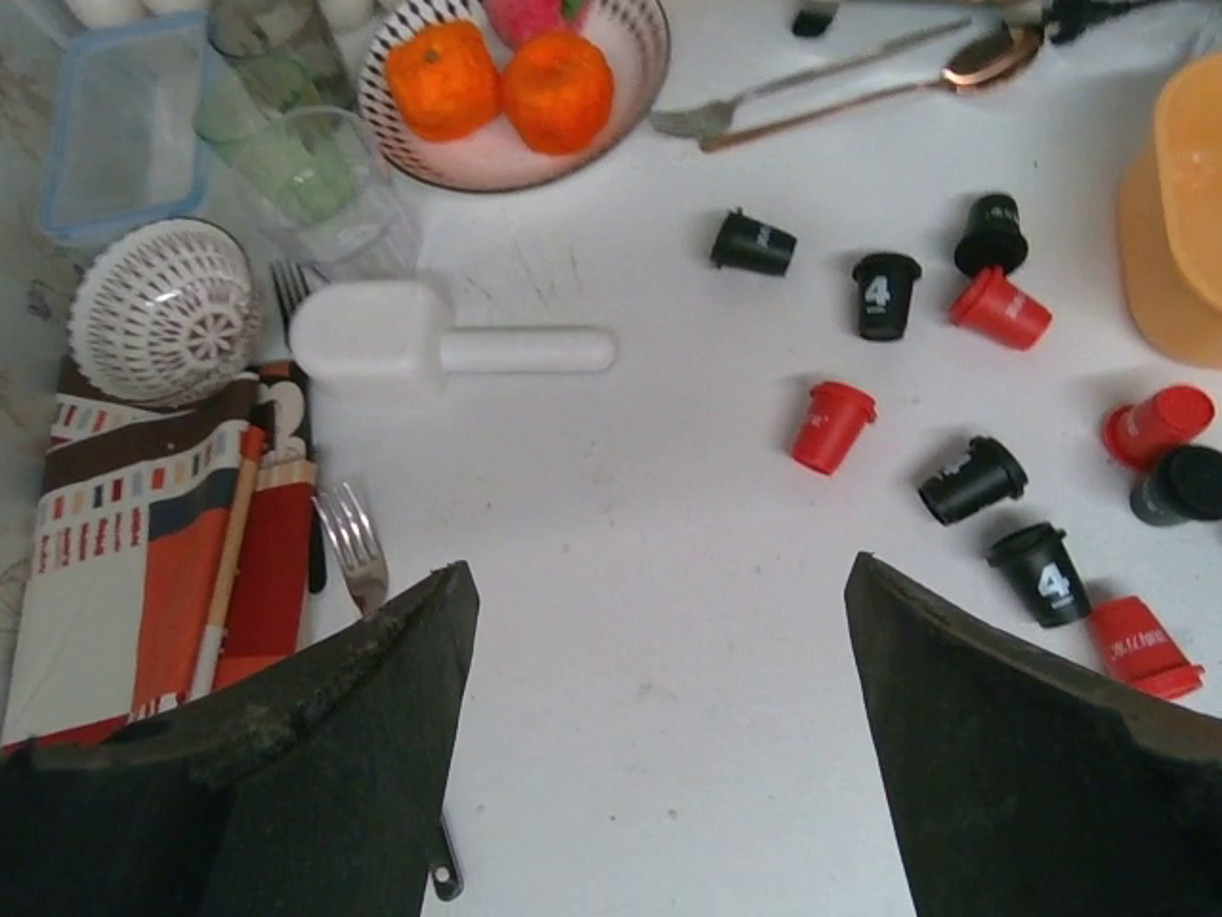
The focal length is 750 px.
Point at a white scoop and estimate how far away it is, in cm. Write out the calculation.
Pixel: (379, 342)
Edges: (291, 343), (615, 343)
Apparent size = 615 - 291 = 324 px
Actual size ≈ 18.4 cm
Distance from the camera = focal length · actual size / apparent size = 750 · 18.4 / 324 = 42.6 cm
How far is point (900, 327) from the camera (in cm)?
39.7
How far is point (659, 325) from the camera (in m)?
0.44
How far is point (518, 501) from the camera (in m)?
0.41
